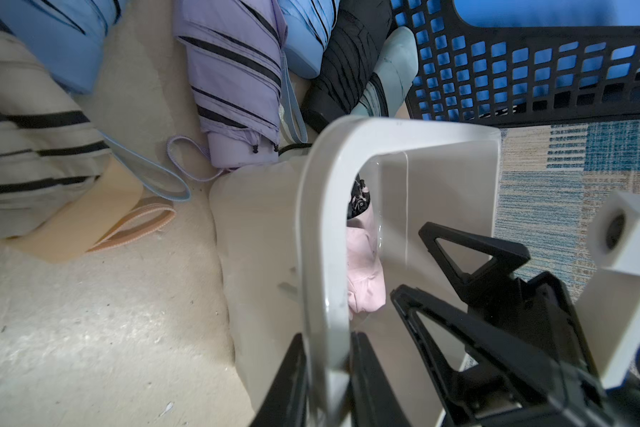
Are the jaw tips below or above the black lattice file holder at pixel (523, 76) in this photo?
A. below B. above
A
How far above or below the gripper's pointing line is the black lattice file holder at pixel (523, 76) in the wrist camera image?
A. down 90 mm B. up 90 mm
B
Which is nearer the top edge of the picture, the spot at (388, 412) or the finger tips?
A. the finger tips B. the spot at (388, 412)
A
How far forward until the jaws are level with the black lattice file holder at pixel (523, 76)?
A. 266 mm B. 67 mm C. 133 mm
A
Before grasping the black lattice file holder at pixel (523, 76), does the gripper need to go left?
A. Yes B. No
B
